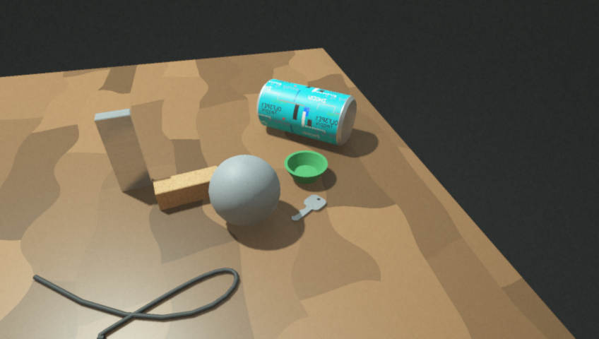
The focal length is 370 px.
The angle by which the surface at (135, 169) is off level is 90°.
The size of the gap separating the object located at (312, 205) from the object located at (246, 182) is 22mm.
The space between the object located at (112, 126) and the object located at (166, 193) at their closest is 22mm.
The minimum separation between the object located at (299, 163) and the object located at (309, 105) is 31mm.
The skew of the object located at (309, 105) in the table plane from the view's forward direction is 64°.
